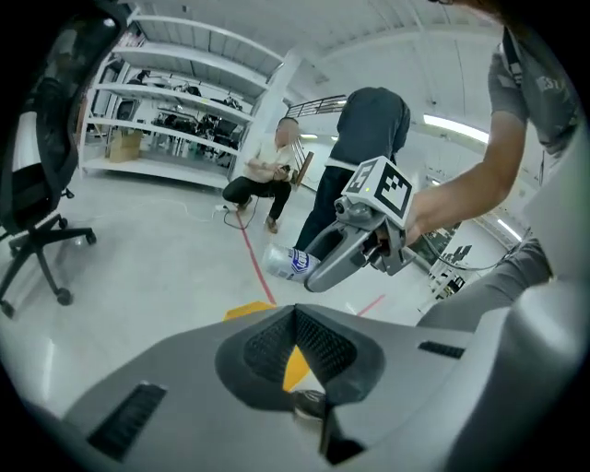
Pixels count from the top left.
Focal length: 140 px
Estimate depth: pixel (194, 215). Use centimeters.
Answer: Maybe 106.0 cm.
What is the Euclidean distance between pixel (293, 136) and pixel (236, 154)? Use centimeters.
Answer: Best guess: 74.5 cm.
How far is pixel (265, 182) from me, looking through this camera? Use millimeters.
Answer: I'd say 1315 mm.
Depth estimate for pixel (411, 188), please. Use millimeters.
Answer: About 155 mm from the camera.
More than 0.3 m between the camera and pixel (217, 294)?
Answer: yes
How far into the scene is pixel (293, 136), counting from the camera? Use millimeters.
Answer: I'd say 1068 mm.
